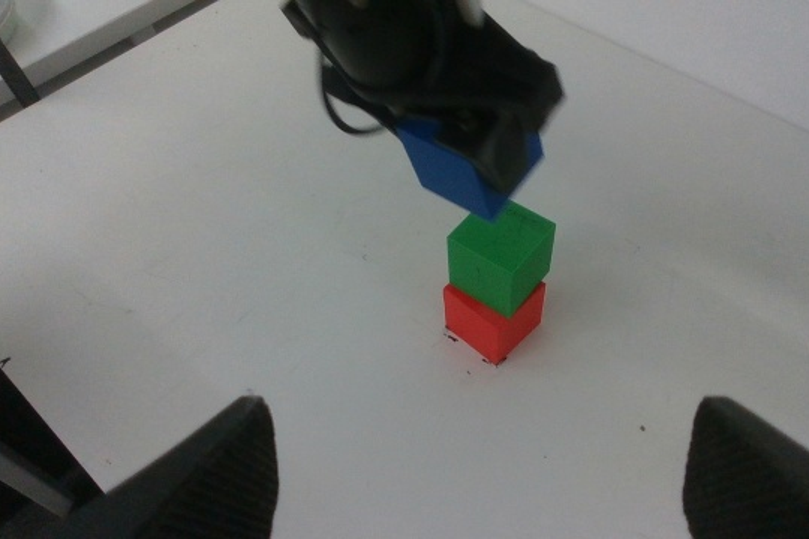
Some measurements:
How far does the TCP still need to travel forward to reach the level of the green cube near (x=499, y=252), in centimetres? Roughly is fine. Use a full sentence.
Counting only the direction the gripper points, the green cube near (x=499, y=252) is ahead of the jaw tips by 28 centimetres.

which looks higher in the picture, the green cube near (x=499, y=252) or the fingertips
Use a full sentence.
The green cube near (x=499, y=252) is higher in the picture.

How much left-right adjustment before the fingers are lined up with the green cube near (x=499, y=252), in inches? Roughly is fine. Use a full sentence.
To be in line with the green cube near (x=499, y=252), the fingertips should slide 1 inch right.

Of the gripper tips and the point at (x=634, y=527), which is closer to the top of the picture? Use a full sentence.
The gripper tips are closer to the top edge than the point at (x=634, y=527).

